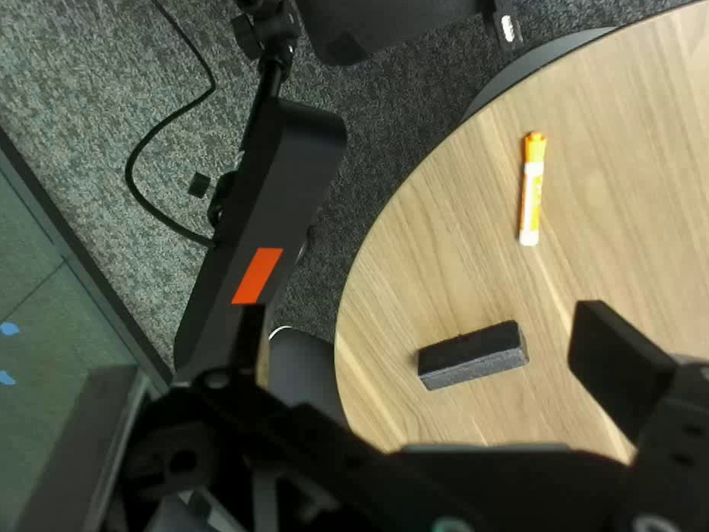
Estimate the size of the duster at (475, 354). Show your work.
Physical size ≈ 13.5 cm
Edges: (417, 371), (524, 340)
Apparent size = sqrt((524 - 417)^2 + (371 - 340)^2) = 111 px
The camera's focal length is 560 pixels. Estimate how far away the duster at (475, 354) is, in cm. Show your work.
Distance from the camera = focal length * physical size / apparent size = 560 * 13.5 / 111 = 68.1 cm
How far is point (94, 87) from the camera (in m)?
1.418
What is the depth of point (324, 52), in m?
0.517
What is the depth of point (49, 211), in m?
1.626
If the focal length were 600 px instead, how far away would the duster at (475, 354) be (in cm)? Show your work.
Distance from the camera = focal length * physical size / apparent size = 600 * 13.5 / 111 = 73.0 cm
